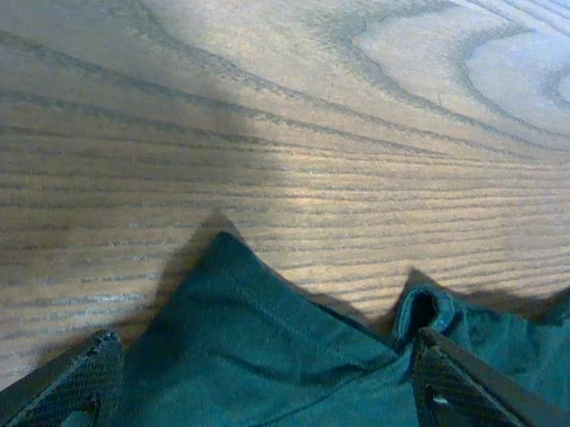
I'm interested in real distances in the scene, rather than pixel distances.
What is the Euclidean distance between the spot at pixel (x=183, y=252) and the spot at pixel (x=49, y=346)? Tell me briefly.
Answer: Best guess: 5.4 centimetres.
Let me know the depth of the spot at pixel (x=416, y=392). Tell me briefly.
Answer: It's 9.5 centimetres away.
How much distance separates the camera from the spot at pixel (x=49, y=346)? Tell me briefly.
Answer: Maybe 12.0 centimetres.
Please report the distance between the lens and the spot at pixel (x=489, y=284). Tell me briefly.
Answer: I'd say 24.4 centimetres.
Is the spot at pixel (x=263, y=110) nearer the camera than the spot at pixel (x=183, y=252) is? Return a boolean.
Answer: False
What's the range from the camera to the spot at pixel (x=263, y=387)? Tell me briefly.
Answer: That's 14.7 centimetres.
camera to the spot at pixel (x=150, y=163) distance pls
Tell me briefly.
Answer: I'd estimate 14.2 centimetres.
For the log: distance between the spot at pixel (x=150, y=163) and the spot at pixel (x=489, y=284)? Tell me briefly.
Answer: 21.3 centimetres
